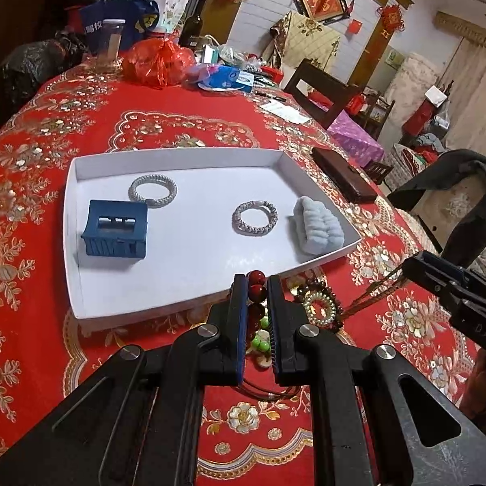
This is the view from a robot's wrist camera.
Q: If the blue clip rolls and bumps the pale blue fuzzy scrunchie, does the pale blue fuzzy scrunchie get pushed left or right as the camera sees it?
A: right
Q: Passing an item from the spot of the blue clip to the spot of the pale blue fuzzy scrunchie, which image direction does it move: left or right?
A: right
